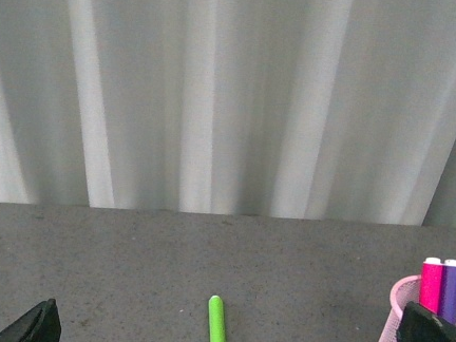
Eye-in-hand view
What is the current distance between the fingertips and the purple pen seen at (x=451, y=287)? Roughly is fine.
Roughly 28 cm
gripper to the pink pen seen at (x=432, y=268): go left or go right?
Right
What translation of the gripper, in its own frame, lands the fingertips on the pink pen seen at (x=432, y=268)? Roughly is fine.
18 cm right, 12 cm down, 18 cm forward
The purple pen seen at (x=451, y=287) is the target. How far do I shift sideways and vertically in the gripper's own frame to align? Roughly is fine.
19 cm right, 12 cm down
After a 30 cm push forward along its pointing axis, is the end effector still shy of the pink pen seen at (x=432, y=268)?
No
